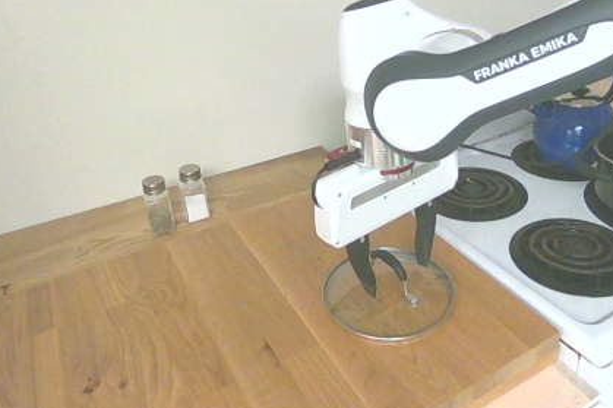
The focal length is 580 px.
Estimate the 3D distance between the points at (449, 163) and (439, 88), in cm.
25.6
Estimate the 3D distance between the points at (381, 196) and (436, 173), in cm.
8.8
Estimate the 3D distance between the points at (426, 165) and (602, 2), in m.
0.32
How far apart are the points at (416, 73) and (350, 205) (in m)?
0.21
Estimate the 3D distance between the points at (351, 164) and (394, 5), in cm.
17.7
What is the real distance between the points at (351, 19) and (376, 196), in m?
0.20
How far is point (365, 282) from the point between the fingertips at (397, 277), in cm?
5.3
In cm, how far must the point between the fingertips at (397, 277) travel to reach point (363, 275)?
6.1
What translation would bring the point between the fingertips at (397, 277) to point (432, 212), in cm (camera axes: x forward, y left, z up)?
-0.4, -4.4, 8.2
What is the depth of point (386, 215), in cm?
67.3
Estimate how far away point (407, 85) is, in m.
0.48
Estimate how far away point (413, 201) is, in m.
0.69
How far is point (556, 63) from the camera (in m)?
0.44
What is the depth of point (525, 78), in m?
0.45
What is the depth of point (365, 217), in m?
0.65
